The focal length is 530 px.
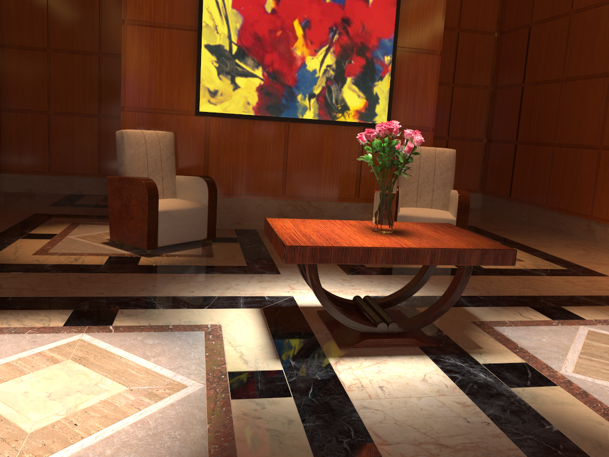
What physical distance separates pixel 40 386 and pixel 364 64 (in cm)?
427

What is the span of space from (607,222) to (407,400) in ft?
15.5

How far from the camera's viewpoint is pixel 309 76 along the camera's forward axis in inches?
207

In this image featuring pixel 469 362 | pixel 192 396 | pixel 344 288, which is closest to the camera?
pixel 192 396

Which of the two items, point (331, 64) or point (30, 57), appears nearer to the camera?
point (331, 64)

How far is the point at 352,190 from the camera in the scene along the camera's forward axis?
5606 millimetres

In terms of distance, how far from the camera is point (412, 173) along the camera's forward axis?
203 inches

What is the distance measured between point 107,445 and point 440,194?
405 cm

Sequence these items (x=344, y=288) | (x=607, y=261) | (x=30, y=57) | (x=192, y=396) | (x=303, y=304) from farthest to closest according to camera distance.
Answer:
(x=30, y=57) > (x=607, y=261) > (x=344, y=288) > (x=303, y=304) > (x=192, y=396)

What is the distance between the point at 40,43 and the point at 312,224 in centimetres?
558

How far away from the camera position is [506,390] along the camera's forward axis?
7.45ft

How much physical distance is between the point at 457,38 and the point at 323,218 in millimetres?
4047

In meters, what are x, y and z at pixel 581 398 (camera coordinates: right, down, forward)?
(1.18, 0.81, 2.24)

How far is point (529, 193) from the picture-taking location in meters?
7.12

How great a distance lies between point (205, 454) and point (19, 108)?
649 cm

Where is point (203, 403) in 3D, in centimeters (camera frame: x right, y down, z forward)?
(-39, 75, 201)

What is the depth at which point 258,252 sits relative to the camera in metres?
4.51

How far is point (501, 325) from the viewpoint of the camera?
3066 mm

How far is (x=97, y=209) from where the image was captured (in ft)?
19.9

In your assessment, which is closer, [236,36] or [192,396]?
[192,396]

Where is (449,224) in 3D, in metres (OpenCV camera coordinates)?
(0.89, 0.11, 3.24)

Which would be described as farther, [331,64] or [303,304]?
[331,64]

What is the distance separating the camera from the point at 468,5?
7.80 meters
